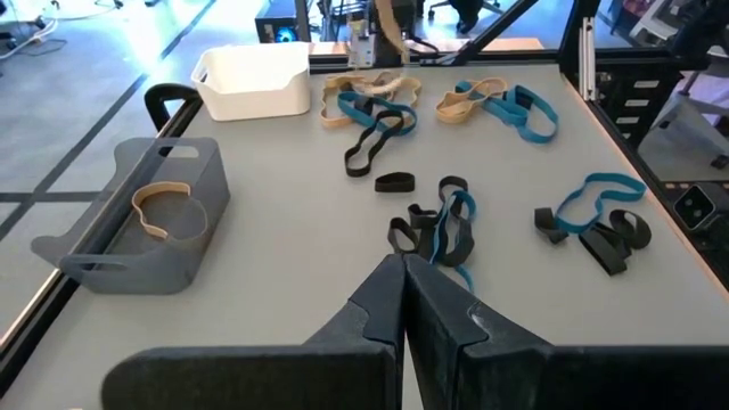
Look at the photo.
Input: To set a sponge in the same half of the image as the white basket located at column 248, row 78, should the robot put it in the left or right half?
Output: left
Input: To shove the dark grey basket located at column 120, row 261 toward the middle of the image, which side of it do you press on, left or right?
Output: left
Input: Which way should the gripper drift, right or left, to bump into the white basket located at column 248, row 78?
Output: left
